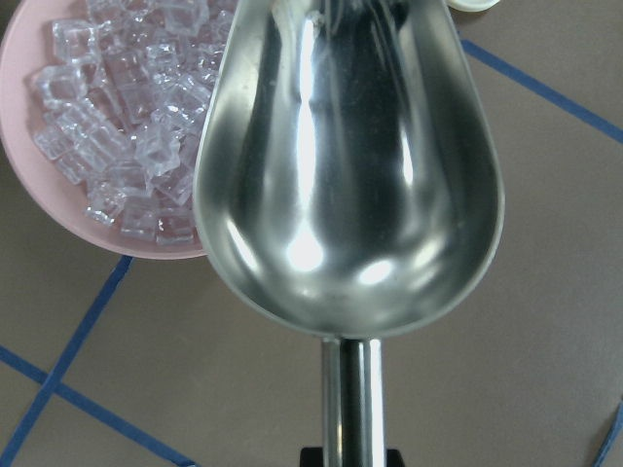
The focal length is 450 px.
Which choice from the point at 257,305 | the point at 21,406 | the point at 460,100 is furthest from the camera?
the point at 21,406

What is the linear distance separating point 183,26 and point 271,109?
0.19 meters

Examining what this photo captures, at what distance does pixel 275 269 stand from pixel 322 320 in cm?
2.0

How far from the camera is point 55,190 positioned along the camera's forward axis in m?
0.27

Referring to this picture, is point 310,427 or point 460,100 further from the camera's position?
point 310,427

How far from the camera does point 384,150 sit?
0.14m

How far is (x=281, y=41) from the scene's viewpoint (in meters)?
0.15

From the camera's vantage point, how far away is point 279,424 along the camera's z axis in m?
0.35

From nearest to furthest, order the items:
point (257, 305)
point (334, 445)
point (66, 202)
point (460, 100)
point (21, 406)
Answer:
point (334, 445)
point (257, 305)
point (460, 100)
point (66, 202)
point (21, 406)

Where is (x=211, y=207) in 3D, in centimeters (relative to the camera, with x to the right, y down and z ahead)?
(-3.0, -0.7, 13.4)

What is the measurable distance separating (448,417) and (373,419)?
28.2 centimetres

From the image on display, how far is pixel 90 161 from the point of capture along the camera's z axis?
289 mm

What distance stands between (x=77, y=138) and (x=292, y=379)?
23.0cm

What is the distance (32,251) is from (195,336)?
0.14 meters

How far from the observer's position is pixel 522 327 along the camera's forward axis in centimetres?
35.5

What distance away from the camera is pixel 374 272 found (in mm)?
127

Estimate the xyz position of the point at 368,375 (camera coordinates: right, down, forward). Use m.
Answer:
(0.013, 0.034, 0.106)

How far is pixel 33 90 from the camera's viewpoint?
278 millimetres

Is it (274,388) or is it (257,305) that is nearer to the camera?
(257,305)

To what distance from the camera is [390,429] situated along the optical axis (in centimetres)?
35.0

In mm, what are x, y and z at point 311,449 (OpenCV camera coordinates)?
(0, 59, 123)

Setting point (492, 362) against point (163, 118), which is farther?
point (492, 362)

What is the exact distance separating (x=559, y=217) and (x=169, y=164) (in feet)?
0.99
